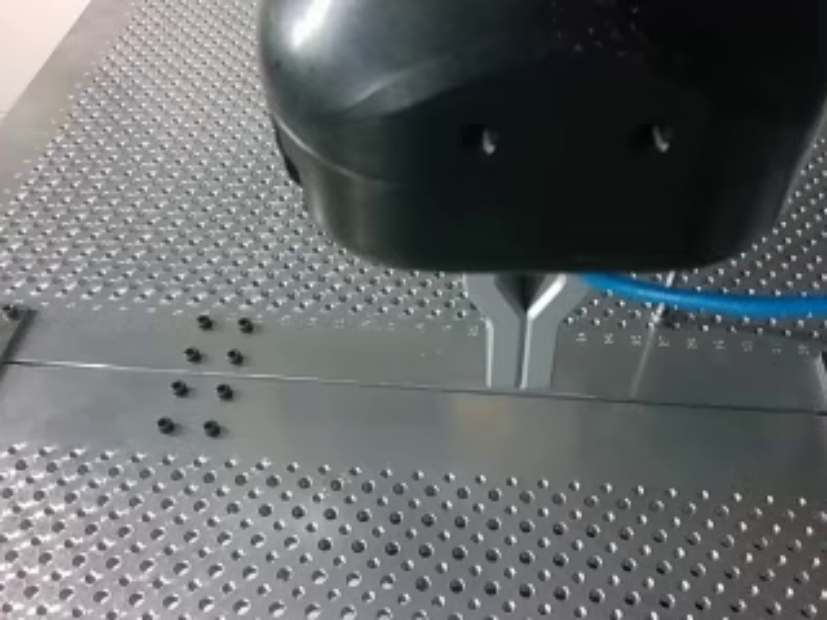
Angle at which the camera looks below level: 48°
